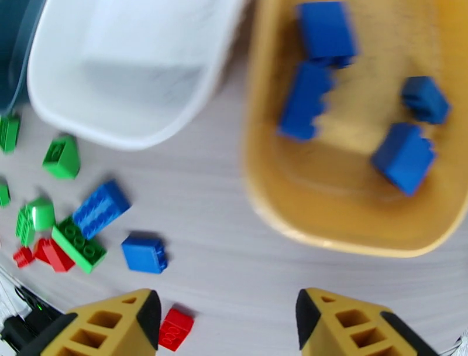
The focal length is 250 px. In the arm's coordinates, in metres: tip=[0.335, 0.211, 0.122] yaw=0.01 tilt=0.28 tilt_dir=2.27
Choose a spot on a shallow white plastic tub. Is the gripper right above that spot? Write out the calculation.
Shallow white plastic tub: pixel (122, 72)
Going straight down, the gripper lands at: (259, 206)
Offset right in the picture ≈ -0.113 m
Offset up in the picture ≈ 0.113 m
Picture right, in the arm's axes = (cos(yaw), sin(yaw)) = (cos(0.01), sin(0.01)) = (1.000, 0.010)
Picture up, in the arm's axes = (-sin(yaw), cos(yaw)) = (-0.010, 1.000)
Move = offset right × picture right + offset up × picture up = -0.113 × (1.000, 0.010) + 0.113 × (-0.010, 1.000) = (-0.114, 0.112) m
New position = tip + move = (0.335, 0.211) + (-0.114, 0.112) = (0.221, 0.323) m
Length of the move = √((-0.114)² + 0.112²) = 0.160 m
Lined up (within 0.02 m)? 0.160 ≥ 0.02, so no
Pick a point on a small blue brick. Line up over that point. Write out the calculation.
Small blue brick: pixel (145, 254)
Going straight down, the gripper lands at: (259, 206)
Offset right in the picture ≈ -0.100 m
Offset up in the picture ≈ -0.049 m
Picture right, in the arm's axes = (cos(yaw), sin(yaw)) = (cos(0.01), sin(0.01)) = (1.000, 0.010)
Picture up, in the arm's axes = (-sin(yaw), cos(yaw)) = (-0.010, 1.000)
Move = offset right × picture right + offset up × picture up = -0.100 × (1.000, 0.010) + (-0.049) × (-0.010, 1.000) = (-0.100, -0.050) m
New position = tip + move = (0.335, 0.211) + (-0.100, -0.050) = (0.235, 0.161) m
Length of the move = √((-0.100)² + (-0.050)²) = 0.112 m
Lined up before the move (within 0.02 m)? 0.112 ≥ 0.02, so no
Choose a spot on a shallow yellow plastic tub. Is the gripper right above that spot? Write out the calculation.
Shallow yellow plastic tub: pixel (317, 191)
Going straight down, the gripper lands at: (259, 206)
Offset right in the picture ≈ 0.044 m
Offset up in the picture ≈ 0.017 m
Picture right, in the arm's axes = (cos(yaw), sin(yaw)) = (cos(0.01), sin(0.01)) = (1.000, 0.010)
Picture up, in the arm's axes = (-sin(yaw), cos(yaw)) = (-0.010, 1.000)
Move = offset right × picture right + offset up × picture up = 0.044 × (1.000, 0.010) + 0.017 × (-0.010, 1.000) = (0.044, 0.017) m
New position = tip + move = (0.335, 0.211) + (0.044, 0.017) = (0.379, 0.228) m
Length of the move = √(0.044² + 0.017²) = 0.047 m
Lined up (within 0.02 m)? 0.047 ≥ 0.02, so no
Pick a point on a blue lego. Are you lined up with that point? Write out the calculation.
Blue lego: pixel (405, 157)
Going straight down, the gripper lands at: (259, 206)
Offset right in the picture ≈ 0.101 m
Offset up in the picture ≈ 0.050 m
Picture right, in the arm's axes = (cos(yaw), sin(yaw)) = (cos(0.01), sin(0.01)) = (1.000, 0.010)
Picture up, in the arm's axes = (-sin(yaw), cos(yaw)) = (-0.010, 1.000)
Move = offset right × picture right + offset up × picture up = 0.101 × (1.000, 0.010) + 0.050 × (-0.010, 1.000) = (0.101, 0.051) m
New position = tip + move = (0.335, 0.211) + (0.101, 0.051) = (0.436, 0.262) m
Length of the move = √(0.101² + 0.051²) = 0.113 m
Lined up (within 0.02 m)? 0.113 ≥ 0.02, so no
